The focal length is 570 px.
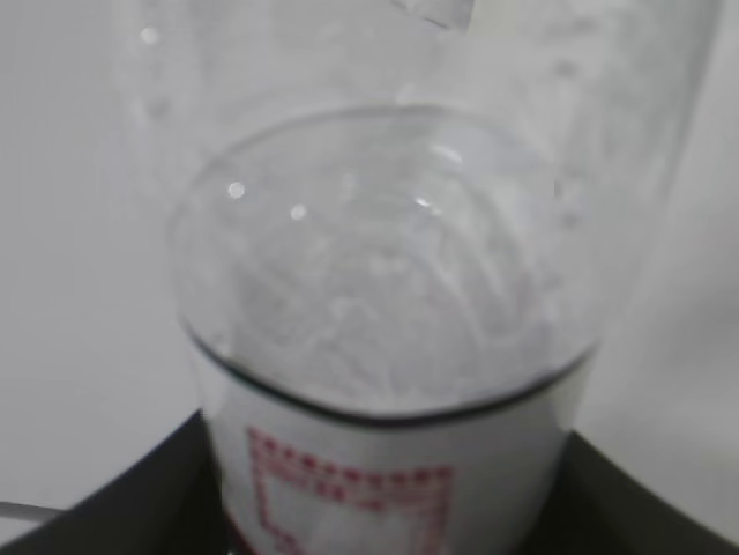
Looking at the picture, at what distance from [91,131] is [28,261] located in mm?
83

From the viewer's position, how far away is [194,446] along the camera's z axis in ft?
0.294

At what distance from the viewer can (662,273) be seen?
0.726 feet

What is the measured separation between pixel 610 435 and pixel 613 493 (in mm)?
153

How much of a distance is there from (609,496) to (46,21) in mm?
375

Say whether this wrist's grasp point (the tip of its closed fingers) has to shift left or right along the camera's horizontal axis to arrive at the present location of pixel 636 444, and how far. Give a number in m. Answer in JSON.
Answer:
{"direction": "right", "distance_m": 0.094}

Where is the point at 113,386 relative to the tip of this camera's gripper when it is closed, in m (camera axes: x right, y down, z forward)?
(-0.150, 0.042, 0.210)

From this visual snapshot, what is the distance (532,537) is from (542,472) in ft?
0.043

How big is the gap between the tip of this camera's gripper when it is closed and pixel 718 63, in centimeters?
20.8

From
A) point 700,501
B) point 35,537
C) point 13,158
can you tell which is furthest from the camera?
point 13,158

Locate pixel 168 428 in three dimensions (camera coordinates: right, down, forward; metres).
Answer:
(-0.119, 0.100, 0.339)

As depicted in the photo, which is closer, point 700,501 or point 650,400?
point 700,501

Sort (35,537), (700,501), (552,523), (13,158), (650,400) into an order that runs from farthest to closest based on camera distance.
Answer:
(13,158) > (650,400) > (700,501) > (552,523) > (35,537)

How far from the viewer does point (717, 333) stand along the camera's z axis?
0.637 ft

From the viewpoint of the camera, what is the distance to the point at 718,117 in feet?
0.727

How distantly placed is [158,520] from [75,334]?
11.41 inches

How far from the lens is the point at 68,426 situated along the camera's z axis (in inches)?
12.55

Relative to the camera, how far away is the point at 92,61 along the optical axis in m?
0.334

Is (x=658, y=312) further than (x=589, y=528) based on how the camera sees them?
Yes

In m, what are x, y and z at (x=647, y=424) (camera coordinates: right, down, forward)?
(0.100, 0.060, 0.206)

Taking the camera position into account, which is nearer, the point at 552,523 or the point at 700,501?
the point at 552,523

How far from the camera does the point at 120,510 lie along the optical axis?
0.074 m

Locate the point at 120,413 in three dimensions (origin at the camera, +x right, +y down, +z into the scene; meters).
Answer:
(-0.143, 0.089, 0.330)

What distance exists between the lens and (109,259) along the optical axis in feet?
1.092

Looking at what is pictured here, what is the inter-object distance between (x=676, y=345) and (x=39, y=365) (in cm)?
31.3

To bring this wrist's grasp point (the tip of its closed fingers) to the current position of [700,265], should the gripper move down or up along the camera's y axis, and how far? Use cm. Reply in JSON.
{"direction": "up", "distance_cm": 2.9}

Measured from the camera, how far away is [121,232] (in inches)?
13.13
